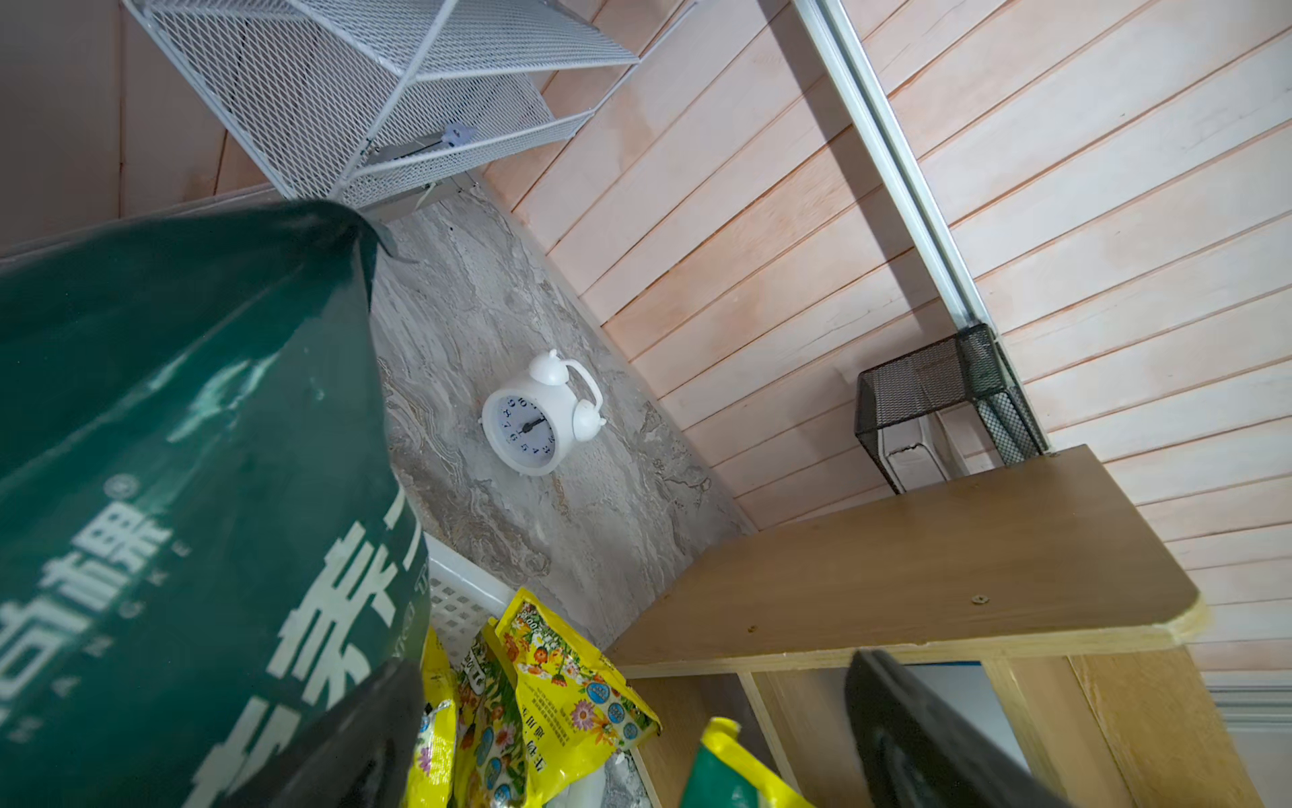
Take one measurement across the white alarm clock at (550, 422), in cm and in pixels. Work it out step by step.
Actual size ~ 7.6 cm
Endpoints: (513, 378), (571, 448)
Apparent size = sqrt((571 - 513)**2 + (448 - 378)**2) = 91 px
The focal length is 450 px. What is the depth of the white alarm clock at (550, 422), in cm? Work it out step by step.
Distance = focal length * actual size / apparent size = 450 * 7.6 / 91 = 37.6 cm
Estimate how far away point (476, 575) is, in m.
0.272
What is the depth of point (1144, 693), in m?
0.377
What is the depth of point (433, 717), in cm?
20.8
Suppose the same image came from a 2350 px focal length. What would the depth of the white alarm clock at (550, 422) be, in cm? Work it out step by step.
Distance = focal length * actual size / apparent size = 2350 * 7.6 / 91 = 196.3 cm
